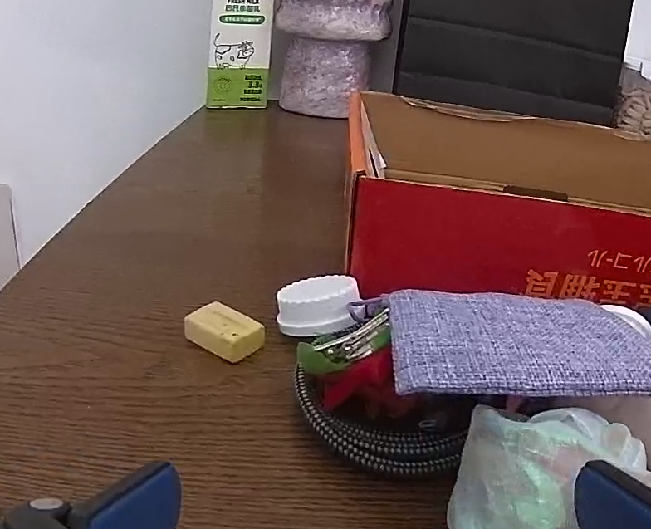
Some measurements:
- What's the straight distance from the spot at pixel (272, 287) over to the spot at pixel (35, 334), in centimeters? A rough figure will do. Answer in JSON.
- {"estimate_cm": 13}
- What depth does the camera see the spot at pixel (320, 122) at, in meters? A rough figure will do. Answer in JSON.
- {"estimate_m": 0.68}
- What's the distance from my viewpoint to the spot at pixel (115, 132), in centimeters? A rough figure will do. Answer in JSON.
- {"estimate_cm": 85}
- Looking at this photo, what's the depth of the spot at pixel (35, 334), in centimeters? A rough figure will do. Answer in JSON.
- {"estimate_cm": 28}
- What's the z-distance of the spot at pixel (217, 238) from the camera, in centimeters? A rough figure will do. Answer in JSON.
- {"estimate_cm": 39}
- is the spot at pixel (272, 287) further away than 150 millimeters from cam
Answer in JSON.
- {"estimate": true}
